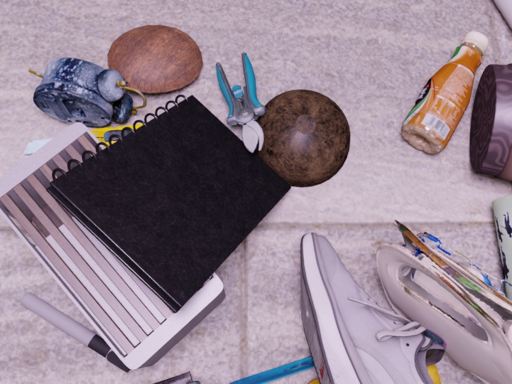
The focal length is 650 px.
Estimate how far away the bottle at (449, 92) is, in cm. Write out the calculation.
Edge pixels: (483, 33), (415, 148)
Real span ≈ 16.5 cm
Apparent span = √((483 - 415)² + (148 - 33)²) = 134 px
Distance from the camera = focal length · real span / apparent span = 650 · 16.5 / 134 = 80.0 cm
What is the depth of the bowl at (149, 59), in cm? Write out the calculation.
Edge pixels: (107, 59), (202, 59)
Real span ≈ 11.5 cm
Apparent span = 202 - 107 = 95 px
Distance from the camera = focal length · real span / apparent span = 650 · 11.5 / 95 = 78.7 cm
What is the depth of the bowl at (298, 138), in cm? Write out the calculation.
Edge pixels: (303, 89), (303, 186)
Real span ≈ 11.6 cm
Apparent span = 186 - 89 = 97 px
Distance from the camera = focal length · real span / apparent span = 650 · 11.6 / 97 = 77.7 cm
